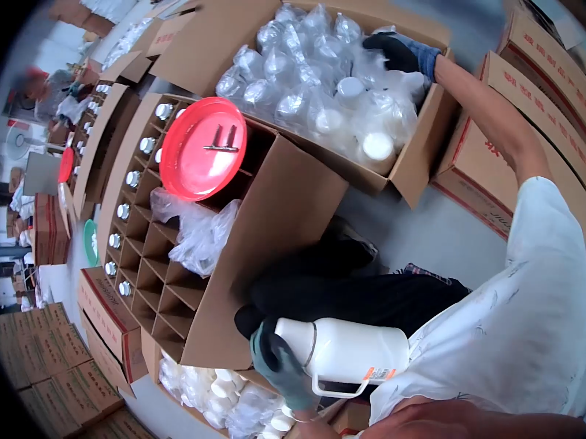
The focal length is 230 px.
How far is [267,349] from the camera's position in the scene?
300 millimetres

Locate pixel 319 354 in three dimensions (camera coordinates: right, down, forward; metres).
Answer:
(0.039, 0.217, 0.314)

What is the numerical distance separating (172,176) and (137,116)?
0.445 metres

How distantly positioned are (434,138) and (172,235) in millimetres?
788

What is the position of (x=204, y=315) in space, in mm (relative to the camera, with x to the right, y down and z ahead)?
(-210, 222, 463)

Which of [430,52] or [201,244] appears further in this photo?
[201,244]

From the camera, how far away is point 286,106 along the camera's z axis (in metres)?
0.587

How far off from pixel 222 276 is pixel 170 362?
0.703m

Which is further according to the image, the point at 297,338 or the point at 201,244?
the point at 201,244

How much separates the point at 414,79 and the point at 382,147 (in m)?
0.272

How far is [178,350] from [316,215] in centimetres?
52.2

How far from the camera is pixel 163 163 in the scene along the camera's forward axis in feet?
1.474

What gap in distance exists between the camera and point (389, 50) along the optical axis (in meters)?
0.288

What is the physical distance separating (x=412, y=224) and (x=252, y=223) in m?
0.558

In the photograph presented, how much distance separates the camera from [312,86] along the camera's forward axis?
55.4cm

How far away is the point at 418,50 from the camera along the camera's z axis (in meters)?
0.242

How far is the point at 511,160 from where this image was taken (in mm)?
188

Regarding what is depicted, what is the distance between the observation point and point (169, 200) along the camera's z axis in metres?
0.384

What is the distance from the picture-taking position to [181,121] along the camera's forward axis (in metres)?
0.450

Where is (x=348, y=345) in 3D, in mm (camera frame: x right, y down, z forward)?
(87, 210, 321)
